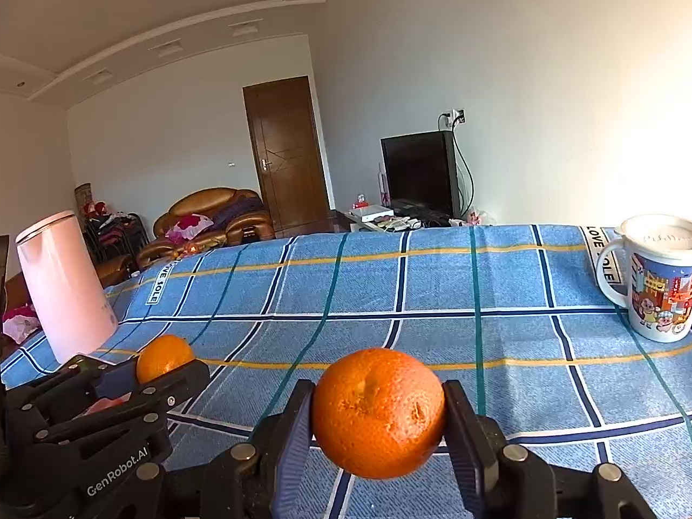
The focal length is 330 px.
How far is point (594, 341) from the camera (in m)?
0.242
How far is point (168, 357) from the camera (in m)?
0.157
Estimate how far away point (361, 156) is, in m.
2.939
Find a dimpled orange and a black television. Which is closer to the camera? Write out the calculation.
Dimpled orange: pixel (379, 402), depth ≈ 9.5 cm
Black television: pixel (421, 160), depth ≈ 163.8 cm
Comparison: 9.5 < 163.8
Answer: dimpled orange
